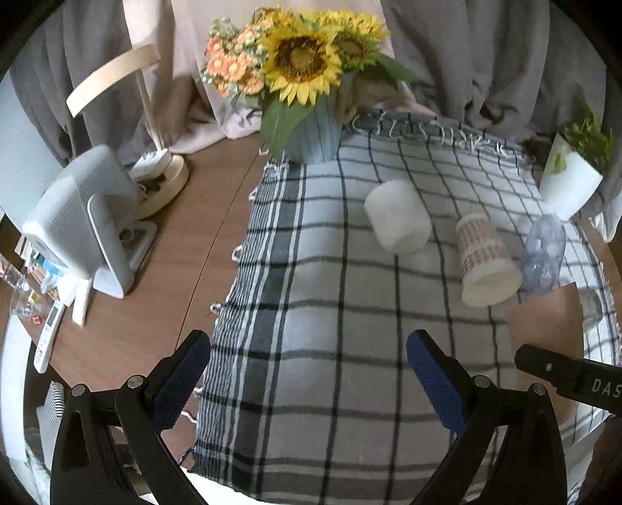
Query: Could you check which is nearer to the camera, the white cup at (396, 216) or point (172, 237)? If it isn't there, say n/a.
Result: the white cup at (396, 216)
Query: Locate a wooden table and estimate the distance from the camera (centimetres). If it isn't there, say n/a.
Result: (187, 249), 31 cm
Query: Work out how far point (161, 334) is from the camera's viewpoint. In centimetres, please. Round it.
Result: 24 cm
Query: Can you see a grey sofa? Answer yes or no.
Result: no
